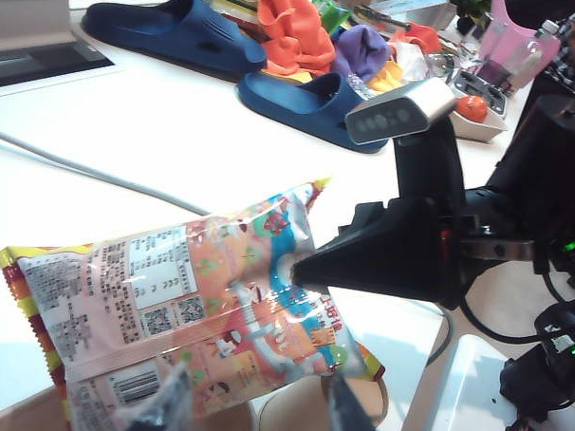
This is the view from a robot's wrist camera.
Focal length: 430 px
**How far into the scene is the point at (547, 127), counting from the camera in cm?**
26.3 cm

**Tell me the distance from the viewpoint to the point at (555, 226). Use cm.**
27.4 cm

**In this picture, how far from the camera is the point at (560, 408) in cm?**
44.9 cm

